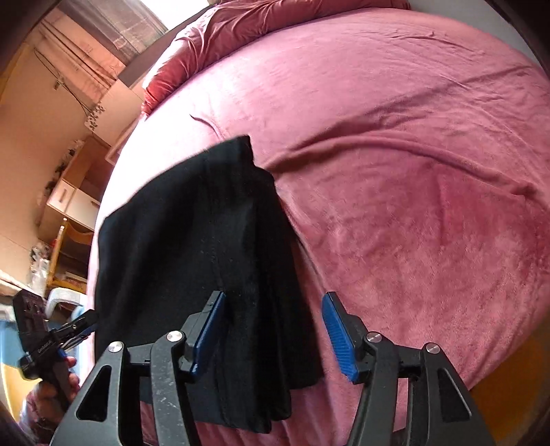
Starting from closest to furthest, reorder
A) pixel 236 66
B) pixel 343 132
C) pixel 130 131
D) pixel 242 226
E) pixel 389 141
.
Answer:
pixel 242 226, pixel 389 141, pixel 343 132, pixel 236 66, pixel 130 131

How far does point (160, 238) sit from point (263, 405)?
0.15 metres

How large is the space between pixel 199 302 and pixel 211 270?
0.084 ft

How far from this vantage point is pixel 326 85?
234mm

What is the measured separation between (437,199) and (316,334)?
141mm

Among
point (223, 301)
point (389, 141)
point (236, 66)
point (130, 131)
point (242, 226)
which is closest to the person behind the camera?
point (223, 301)

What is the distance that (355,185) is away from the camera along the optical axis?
0.17 m

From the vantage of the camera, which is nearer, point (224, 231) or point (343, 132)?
point (224, 231)

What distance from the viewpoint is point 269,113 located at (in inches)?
9.98

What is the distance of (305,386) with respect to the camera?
0.368 ft

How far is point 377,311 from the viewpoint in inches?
4.87

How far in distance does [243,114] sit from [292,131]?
120mm

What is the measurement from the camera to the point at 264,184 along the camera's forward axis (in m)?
0.16

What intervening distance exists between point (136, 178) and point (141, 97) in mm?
1544

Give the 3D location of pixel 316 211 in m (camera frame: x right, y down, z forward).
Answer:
(0.037, -0.024, 0.175)

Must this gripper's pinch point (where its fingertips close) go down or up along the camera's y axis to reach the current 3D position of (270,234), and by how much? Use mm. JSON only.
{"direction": "up", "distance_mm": 40}

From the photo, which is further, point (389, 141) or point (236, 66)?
point (236, 66)

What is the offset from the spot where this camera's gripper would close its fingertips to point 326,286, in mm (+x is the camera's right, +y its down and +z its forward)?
(38, -3, 17)

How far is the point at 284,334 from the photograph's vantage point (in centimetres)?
12.1

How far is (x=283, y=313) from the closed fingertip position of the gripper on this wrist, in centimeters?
1.2

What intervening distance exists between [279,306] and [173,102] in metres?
0.87

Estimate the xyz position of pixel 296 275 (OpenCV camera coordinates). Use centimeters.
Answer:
(1.7, 2.6, 14.8)

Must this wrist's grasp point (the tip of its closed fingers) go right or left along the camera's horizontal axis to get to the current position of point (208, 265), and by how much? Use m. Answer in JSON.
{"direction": "left", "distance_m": 0.046}

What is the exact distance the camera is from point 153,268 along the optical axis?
159mm

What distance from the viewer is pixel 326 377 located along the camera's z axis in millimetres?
118

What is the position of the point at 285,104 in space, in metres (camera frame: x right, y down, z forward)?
(0.018, -0.186, 0.248)

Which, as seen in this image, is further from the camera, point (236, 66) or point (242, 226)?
point (236, 66)
